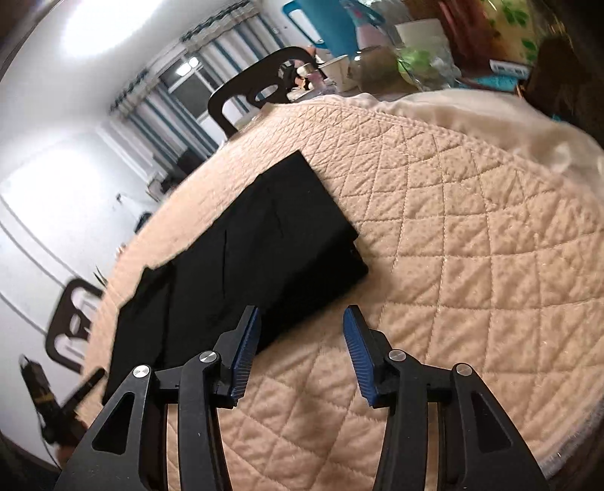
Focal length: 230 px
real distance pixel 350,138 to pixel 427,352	0.236 m
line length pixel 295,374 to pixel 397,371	0.071 m
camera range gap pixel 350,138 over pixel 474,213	0.132 m
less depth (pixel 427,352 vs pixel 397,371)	pixel 397,371
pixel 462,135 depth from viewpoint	0.126 m
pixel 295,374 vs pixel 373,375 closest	pixel 373,375
